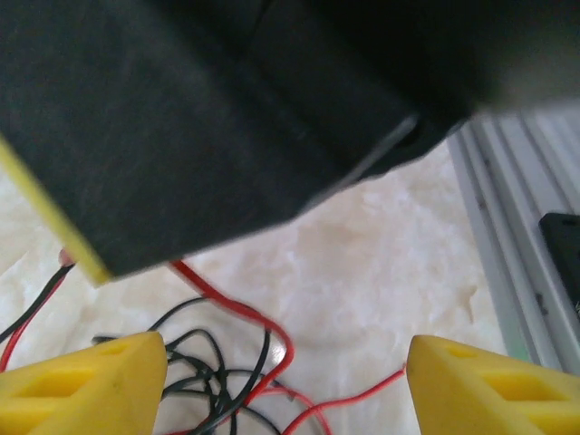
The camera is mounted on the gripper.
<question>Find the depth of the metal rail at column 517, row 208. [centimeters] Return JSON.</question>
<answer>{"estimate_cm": 29.3}</answer>
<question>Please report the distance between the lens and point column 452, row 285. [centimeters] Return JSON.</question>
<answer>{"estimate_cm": 23.9}</answer>
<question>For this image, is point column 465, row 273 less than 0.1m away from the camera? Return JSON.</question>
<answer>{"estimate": false}</answer>
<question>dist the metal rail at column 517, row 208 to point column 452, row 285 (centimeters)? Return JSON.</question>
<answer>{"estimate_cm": 11.0}</answer>
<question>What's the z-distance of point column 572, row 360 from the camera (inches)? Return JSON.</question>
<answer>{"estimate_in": 8.5}</answer>
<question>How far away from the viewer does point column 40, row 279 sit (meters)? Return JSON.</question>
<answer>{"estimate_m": 0.229}</answer>
